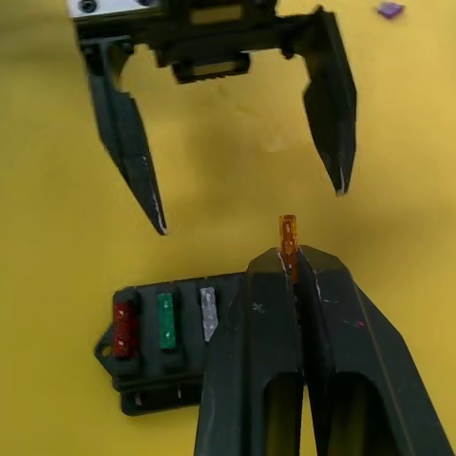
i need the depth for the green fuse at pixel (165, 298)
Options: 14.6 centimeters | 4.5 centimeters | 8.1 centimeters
14.6 centimeters
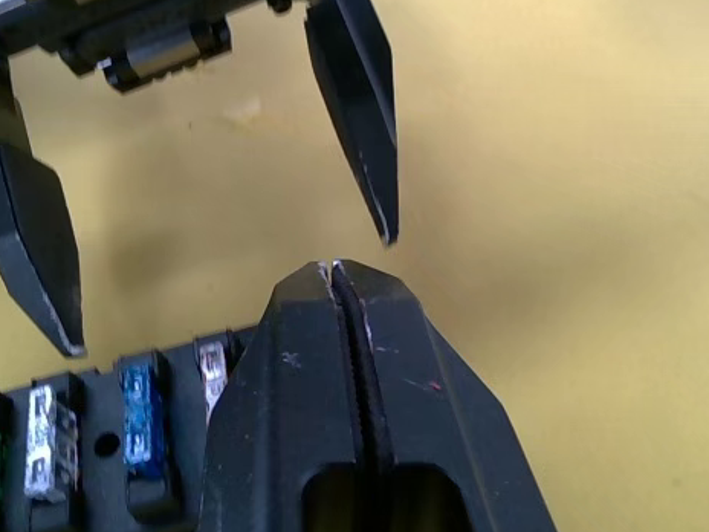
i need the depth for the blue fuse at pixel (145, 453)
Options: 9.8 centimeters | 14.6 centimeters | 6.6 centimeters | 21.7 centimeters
9.8 centimeters
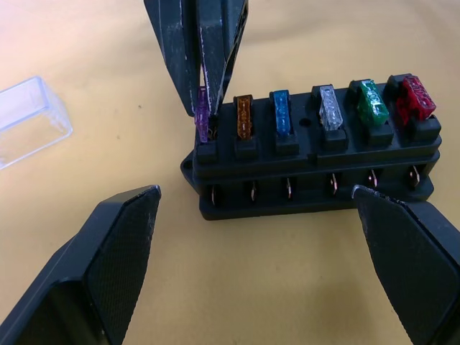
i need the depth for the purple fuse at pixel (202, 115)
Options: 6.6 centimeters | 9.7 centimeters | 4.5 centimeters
9.7 centimeters
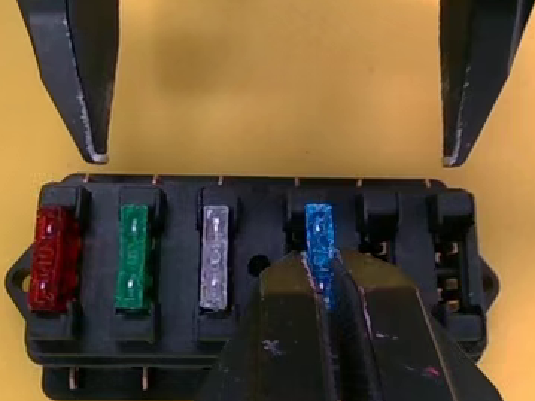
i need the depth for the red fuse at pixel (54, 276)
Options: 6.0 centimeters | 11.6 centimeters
11.6 centimeters
